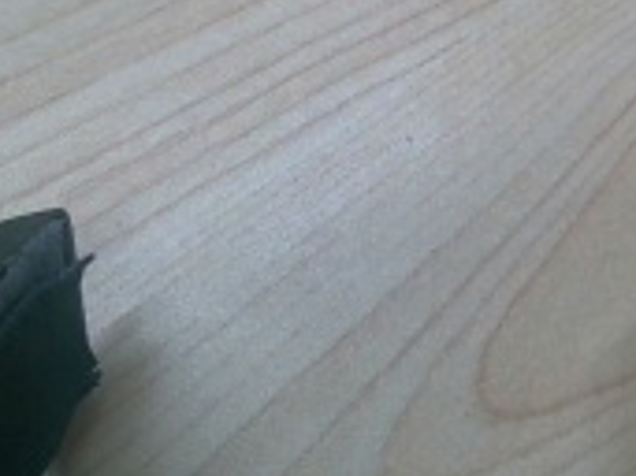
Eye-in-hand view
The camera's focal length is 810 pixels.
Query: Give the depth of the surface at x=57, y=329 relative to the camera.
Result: Somewhere near 8.3 cm.
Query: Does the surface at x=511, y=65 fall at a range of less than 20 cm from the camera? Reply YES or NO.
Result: YES.
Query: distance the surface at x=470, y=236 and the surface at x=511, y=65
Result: Roughly 2.9 cm in a straight line.
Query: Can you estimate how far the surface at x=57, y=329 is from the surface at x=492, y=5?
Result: Just about 8.2 cm.
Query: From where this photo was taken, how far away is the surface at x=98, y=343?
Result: Its depth is about 10.4 cm.
